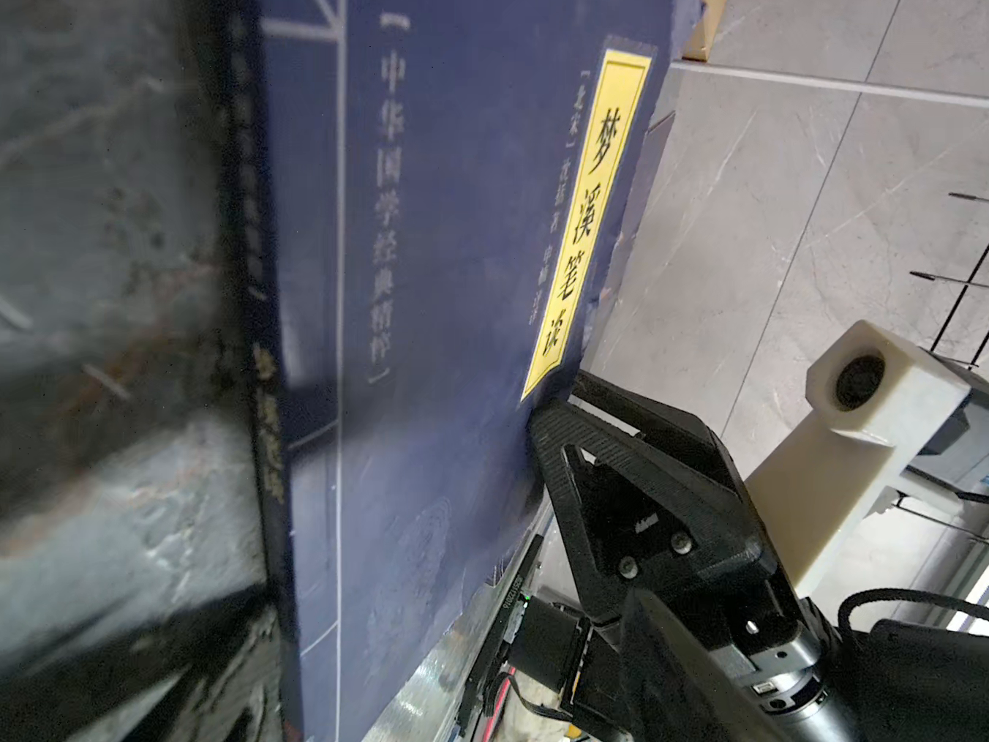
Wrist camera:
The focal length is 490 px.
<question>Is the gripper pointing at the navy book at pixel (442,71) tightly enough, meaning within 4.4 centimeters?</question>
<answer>nope</answer>
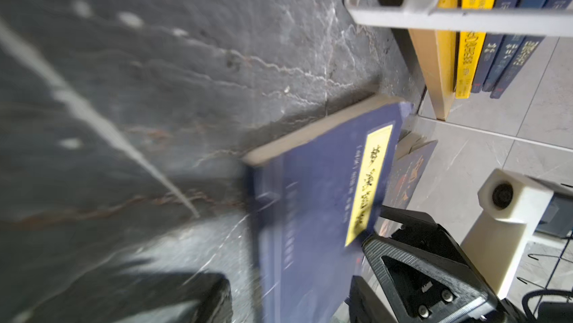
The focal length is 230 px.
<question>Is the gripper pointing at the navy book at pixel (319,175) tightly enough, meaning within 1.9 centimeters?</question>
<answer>nope</answer>
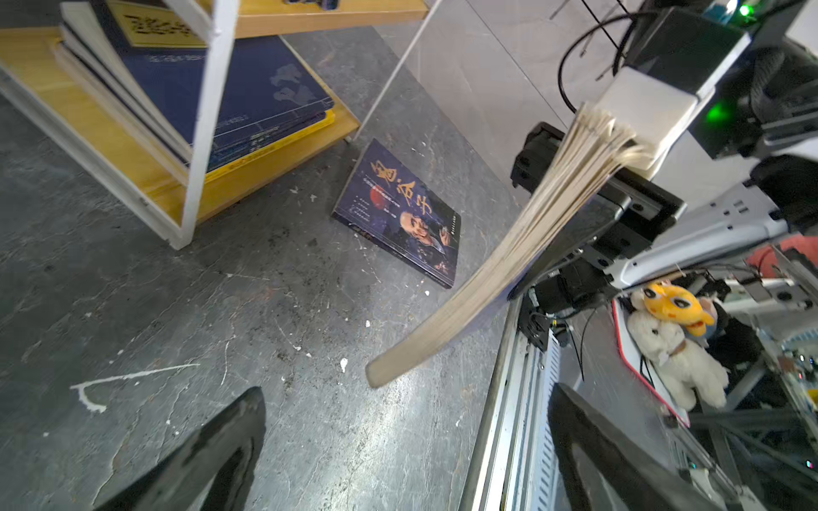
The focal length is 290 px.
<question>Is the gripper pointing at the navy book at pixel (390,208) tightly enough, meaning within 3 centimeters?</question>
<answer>nope</answer>
